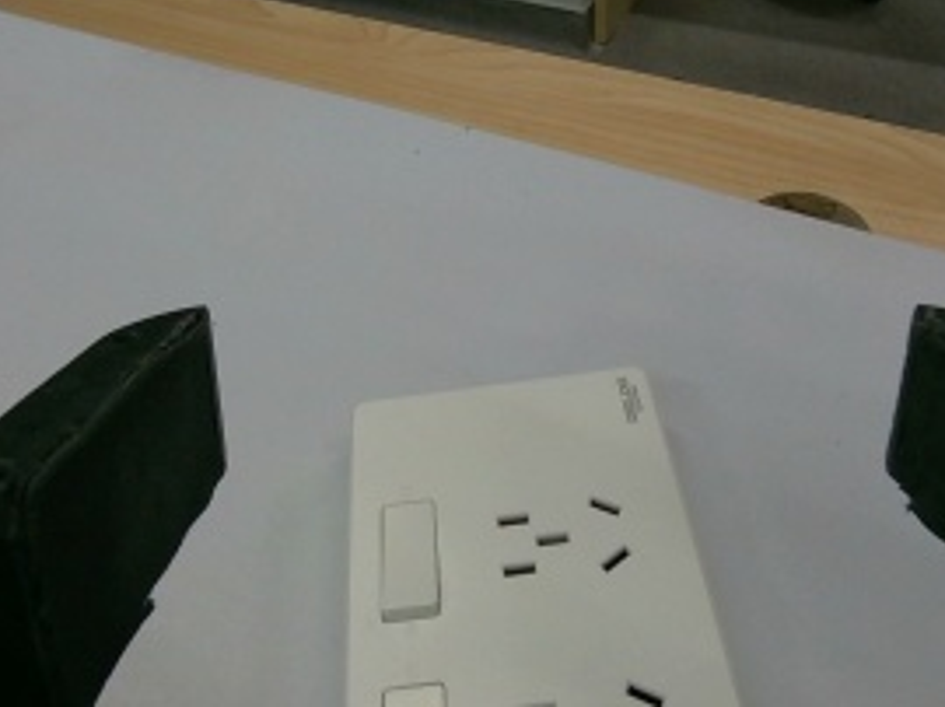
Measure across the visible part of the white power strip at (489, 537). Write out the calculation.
Actual size: about 8.4 cm
Edges: (351, 537), (691, 537)
Size in the image = 691 - 351 = 340 px
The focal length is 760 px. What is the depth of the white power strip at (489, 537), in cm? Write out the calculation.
Distance = focal length * actual size / size in the image = 760 * 8.4 / 340 = 18.8 cm
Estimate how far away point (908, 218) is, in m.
0.31
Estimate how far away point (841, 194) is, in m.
0.32
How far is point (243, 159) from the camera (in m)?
0.34
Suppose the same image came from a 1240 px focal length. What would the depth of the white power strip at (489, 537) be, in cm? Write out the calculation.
Distance = focal length * actual size / size in the image = 1240 * 8.4 / 340 = 30.6 cm
